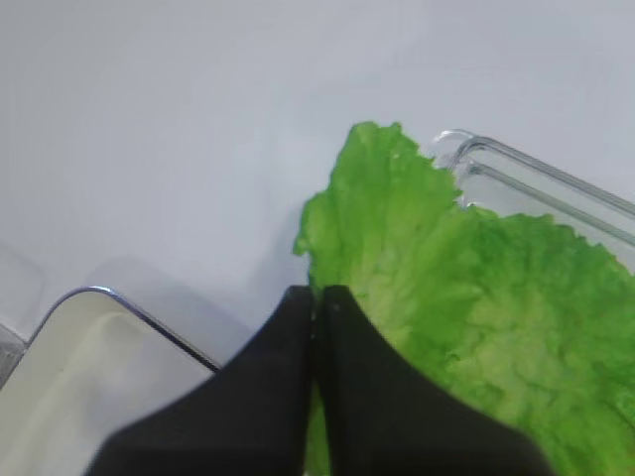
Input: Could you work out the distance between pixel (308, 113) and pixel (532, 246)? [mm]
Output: around 150 millimeters
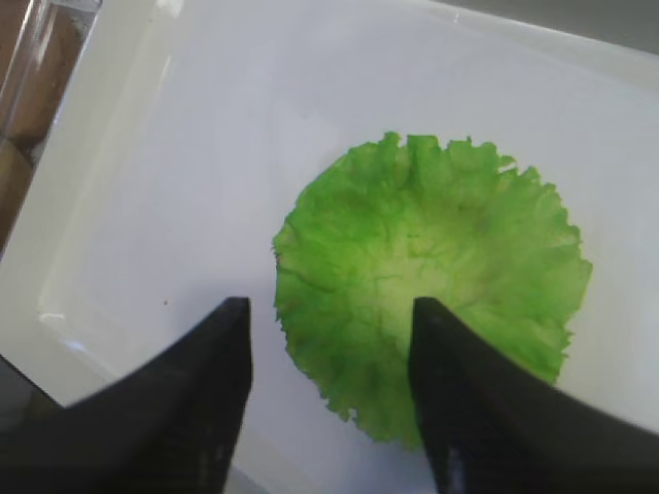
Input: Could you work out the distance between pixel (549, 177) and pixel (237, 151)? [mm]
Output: around 142 millimeters
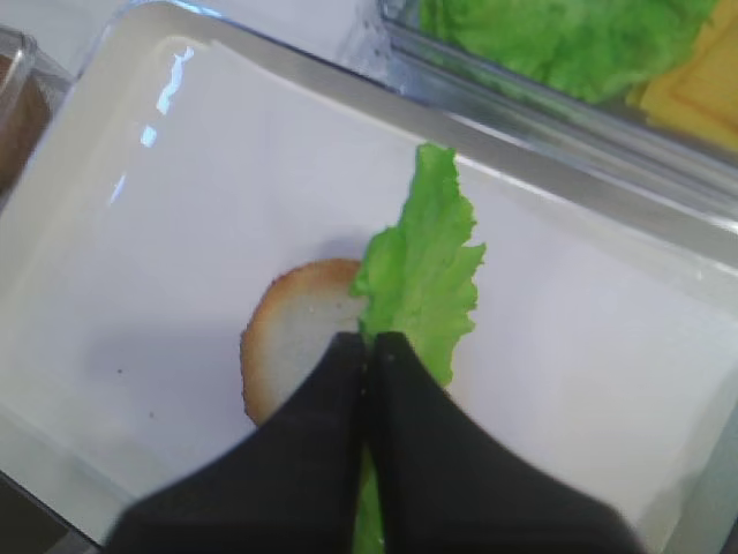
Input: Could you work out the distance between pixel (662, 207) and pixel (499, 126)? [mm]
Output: around 74 millimeters
